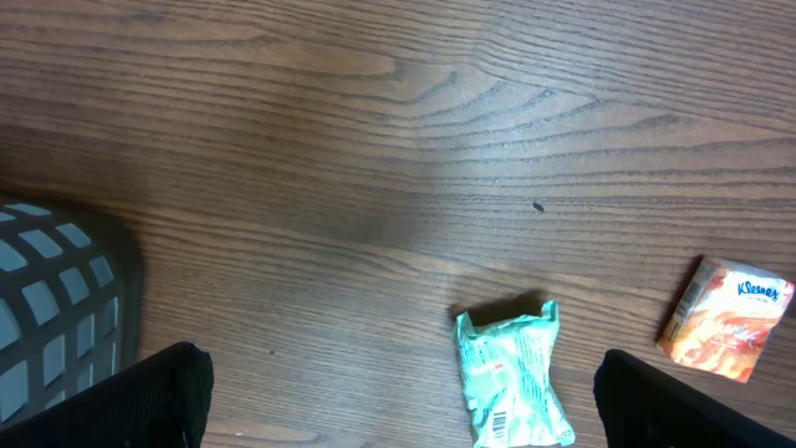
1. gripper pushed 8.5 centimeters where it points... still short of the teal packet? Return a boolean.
True
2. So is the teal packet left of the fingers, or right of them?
Right
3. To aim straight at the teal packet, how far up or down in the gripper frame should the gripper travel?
Down: 17.4 centimeters
